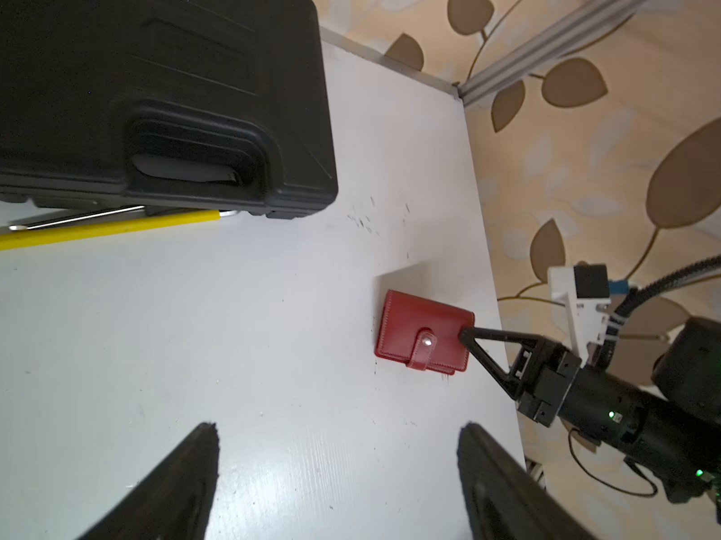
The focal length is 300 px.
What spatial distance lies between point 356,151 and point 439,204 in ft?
0.579

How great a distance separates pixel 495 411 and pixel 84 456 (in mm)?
553

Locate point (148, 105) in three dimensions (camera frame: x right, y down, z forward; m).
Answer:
(-0.129, -0.094, 0.174)

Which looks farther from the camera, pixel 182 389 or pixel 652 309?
pixel 652 309

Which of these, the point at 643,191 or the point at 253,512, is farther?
the point at 643,191

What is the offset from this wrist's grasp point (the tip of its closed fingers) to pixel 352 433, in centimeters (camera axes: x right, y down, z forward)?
(-0.3, 11.6, 23.3)

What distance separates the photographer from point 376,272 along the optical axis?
14.97 inches

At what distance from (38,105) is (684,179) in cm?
69.5

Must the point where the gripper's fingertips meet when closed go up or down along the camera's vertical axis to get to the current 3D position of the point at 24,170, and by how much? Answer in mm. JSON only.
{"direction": "up", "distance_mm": 97}

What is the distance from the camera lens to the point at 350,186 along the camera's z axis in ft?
1.205

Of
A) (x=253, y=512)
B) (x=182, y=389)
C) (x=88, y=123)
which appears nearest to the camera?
(x=88, y=123)

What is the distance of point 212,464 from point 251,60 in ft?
0.810

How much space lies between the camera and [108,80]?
16.2 cm

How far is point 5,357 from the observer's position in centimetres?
16.4

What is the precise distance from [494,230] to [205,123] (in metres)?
0.588

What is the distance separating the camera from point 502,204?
629mm

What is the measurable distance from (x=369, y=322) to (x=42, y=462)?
0.933 feet

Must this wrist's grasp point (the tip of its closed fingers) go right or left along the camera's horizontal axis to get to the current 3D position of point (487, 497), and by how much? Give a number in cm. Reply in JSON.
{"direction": "right", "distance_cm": 3.9}

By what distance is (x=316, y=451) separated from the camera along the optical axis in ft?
0.969

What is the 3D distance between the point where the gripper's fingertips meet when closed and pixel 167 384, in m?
0.189

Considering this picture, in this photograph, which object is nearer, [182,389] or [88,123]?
[88,123]

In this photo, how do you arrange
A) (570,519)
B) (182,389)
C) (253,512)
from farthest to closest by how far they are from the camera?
1. (253,512)
2. (182,389)
3. (570,519)

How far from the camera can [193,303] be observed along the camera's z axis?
23.6cm

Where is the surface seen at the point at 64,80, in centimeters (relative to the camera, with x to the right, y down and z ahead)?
(-15.8, -9.4, 14.9)

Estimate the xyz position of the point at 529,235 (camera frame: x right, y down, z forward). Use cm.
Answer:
(32.2, -6.3, 60.3)

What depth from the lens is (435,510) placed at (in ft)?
1.324

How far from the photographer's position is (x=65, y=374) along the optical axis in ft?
0.595
